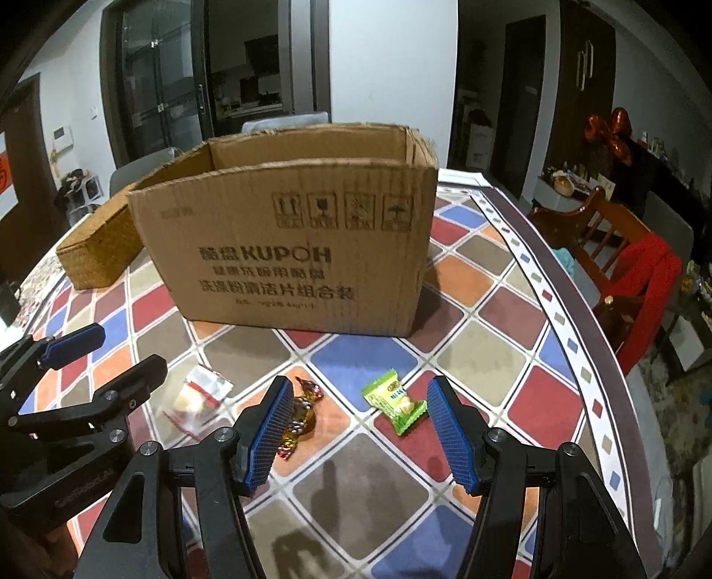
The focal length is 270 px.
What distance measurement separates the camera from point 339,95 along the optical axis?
1020mm

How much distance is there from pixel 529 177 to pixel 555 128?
0.616 metres

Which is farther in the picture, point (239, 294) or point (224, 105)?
point (224, 105)

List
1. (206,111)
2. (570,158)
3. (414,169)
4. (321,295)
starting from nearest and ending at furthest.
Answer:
(414,169) → (321,295) → (206,111) → (570,158)

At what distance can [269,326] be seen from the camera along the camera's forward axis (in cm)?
24.3

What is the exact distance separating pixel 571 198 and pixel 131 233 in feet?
8.108

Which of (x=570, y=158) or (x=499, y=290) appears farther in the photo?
(x=570, y=158)

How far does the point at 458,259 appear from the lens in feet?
1.059

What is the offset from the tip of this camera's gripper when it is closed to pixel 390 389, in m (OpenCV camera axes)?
(0.021, 0.024, 0.065)

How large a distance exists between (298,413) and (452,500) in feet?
0.398

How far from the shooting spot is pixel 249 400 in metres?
0.195

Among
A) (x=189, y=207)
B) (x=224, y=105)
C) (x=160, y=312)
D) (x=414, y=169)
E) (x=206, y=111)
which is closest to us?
(x=414, y=169)

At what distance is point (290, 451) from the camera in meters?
0.168

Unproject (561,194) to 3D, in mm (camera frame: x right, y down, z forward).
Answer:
(1552, -865, 1566)

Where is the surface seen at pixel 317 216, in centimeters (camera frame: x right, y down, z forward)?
(-2.5, -5.4, 15.6)

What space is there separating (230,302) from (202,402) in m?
0.089

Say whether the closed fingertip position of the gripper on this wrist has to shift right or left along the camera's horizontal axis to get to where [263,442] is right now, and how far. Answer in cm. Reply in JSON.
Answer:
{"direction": "left", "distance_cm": 3.1}

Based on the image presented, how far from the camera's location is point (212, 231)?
0.167 m

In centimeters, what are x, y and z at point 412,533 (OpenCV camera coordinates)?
(3.3, 14.3, 12.8)

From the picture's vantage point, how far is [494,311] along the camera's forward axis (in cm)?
26.1

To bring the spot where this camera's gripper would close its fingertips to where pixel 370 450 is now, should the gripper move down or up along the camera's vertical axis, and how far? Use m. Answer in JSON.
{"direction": "down", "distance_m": 0.062}

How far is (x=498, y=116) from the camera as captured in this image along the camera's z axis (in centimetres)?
241.2

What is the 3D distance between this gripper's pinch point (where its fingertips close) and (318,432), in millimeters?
79

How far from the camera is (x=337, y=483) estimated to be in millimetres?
154

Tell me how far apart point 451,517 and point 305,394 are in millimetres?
136

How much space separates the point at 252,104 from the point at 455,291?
384.6 centimetres

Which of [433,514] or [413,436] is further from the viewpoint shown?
[413,436]
